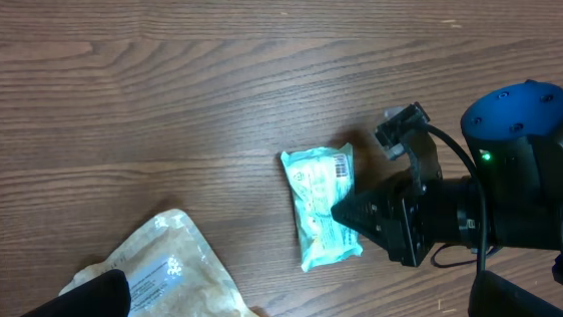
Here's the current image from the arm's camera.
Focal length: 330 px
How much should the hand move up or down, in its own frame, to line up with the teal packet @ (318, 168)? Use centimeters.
down: 7.6 cm

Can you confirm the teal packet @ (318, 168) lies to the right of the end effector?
yes

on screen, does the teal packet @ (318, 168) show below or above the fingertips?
above

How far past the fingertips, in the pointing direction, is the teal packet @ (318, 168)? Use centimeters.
24.5 cm

